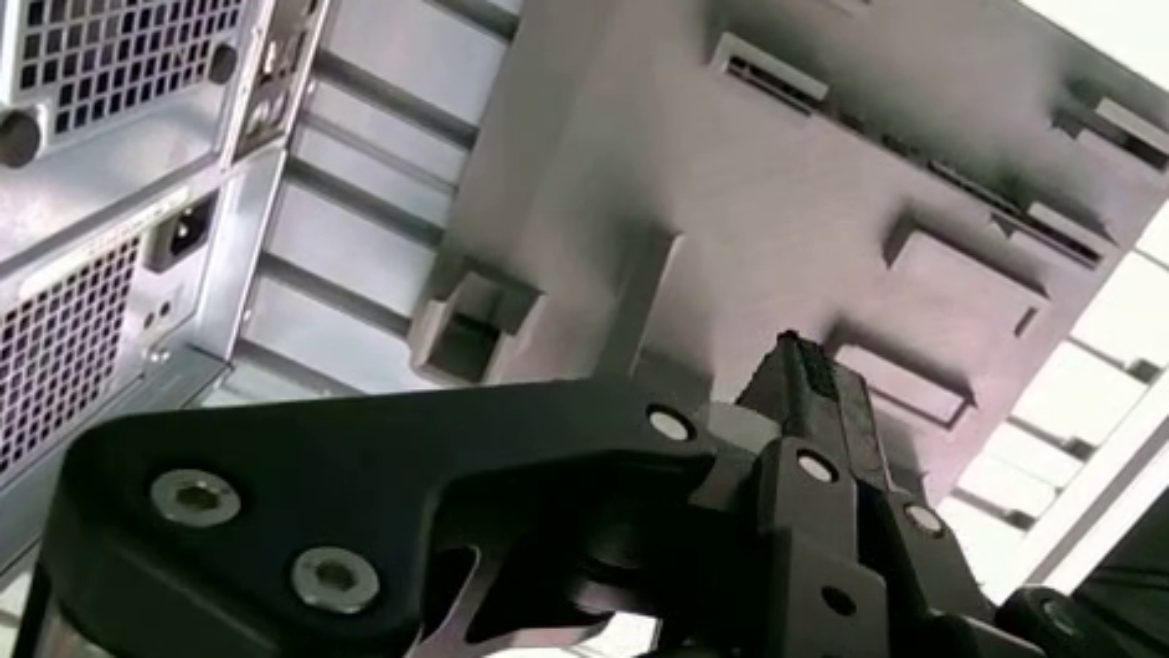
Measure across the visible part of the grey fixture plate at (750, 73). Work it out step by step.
Actual size ≈ 21.8 cm
Edge pixels: (500, 81), (1098, 287)
Size in the image = √((1098 − 500)² + (287 − 81)²) = 632 px
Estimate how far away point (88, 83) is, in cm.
20.2
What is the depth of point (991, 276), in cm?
33.7
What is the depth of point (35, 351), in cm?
26.2
